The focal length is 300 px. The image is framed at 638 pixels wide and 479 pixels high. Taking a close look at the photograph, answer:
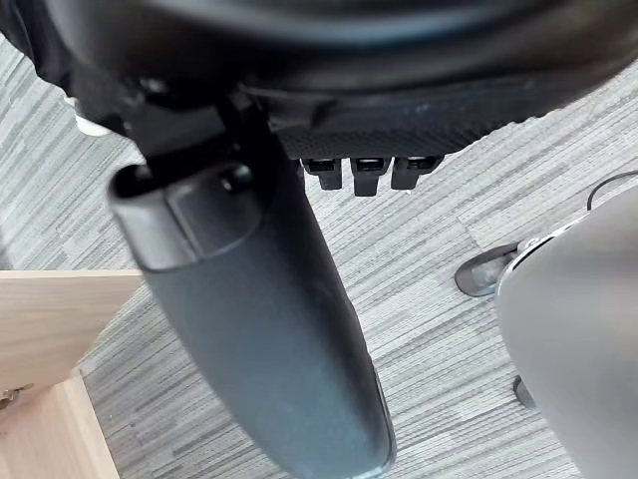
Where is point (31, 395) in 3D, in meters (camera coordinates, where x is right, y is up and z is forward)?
(-0.786, -0.410, 0.787)

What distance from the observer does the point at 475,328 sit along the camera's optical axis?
21.64 inches

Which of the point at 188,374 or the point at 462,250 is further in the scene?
the point at 188,374

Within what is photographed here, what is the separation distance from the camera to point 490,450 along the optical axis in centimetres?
53.4

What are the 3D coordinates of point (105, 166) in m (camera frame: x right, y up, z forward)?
(-0.605, 0.209, 0.829)

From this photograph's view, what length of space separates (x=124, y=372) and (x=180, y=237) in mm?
943

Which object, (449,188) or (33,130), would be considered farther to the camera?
(33,130)

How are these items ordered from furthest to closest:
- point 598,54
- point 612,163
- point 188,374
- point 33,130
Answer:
point 33,130
point 188,374
point 612,163
point 598,54

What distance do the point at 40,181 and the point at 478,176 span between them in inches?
46.90

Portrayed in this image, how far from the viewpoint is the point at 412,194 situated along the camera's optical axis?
0.59 meters

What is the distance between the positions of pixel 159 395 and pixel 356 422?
860 mm

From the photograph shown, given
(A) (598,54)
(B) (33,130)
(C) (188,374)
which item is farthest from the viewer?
(B) (33,130)

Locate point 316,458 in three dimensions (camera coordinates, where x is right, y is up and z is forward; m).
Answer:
(-0.002, -0.046, 0.064)

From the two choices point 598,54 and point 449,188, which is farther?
point 449,188

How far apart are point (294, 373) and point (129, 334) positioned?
904mm

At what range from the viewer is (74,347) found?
77.1 cm

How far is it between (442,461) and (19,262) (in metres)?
1.24

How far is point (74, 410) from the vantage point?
81.5cm

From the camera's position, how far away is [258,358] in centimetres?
5.4

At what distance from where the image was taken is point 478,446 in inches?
21.25

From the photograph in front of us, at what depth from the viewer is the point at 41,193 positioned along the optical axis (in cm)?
89.5

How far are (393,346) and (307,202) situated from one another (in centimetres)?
58.4

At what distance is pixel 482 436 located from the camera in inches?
21.21
